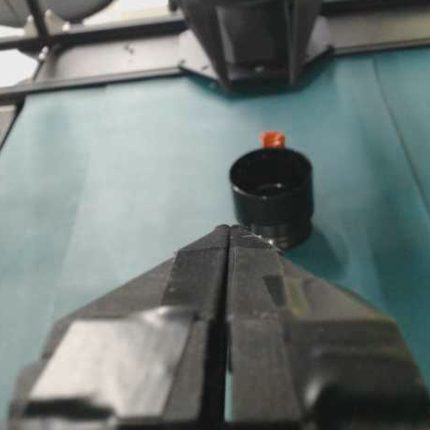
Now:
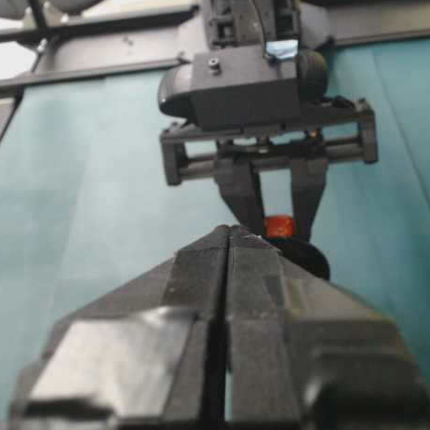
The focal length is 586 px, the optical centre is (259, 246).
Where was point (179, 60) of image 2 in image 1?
[179, 68]
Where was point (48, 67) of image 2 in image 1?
[49, 75]
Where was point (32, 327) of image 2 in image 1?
[31, 333]
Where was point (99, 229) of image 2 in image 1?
[99, 236]
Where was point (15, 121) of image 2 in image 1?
[16, 129]
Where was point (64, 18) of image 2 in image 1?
[65, 26]
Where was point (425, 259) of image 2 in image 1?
[425, 266]
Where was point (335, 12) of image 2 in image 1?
[335, 21]
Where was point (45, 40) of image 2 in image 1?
[46, 48]
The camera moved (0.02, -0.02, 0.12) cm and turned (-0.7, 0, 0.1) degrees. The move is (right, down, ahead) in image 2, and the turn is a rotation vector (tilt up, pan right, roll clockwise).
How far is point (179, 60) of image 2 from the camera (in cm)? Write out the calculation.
In image 1: (179, 68)
Lens distortion: small
Without the rotation = (179, 68) rotated by (0.7, 0, -0.1) degrees = (178, 60)
Disparity in x = 178 − 179 = -1 px, too small to triangulate
Estimated depth ≈ 81.3 cm
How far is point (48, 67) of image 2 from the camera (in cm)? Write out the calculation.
In image 1: (49, 75)
Lens distortion: small
Without the rotation = (49, 75) rotated by (0.7, 0, -0.1) degrees = (48, 68)
Disparity in y = 68 − 67 = 1 px, too small to triangulate
Estimated depth ≈ 86.5 cm
